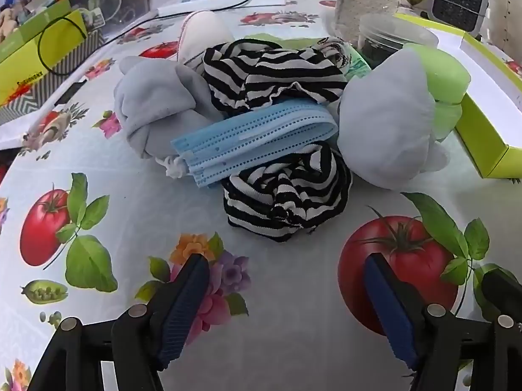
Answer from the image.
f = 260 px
[request] I'd like to know the width of the mask near [255, 139].
[A] 0.05m [B] 0.03m
[reply] B
[request] Give me the longest visible dimension of the mask near [255, 139].
[A] 0.08m [B] 0.04m
[reply] A
[request] Not the pixel distance, the real one: how far is the mask near [255, 139] from the striped cloth near [285, 198]?
[A] 0.01m [B] 0.03m [C] 0.02m
[reply] B
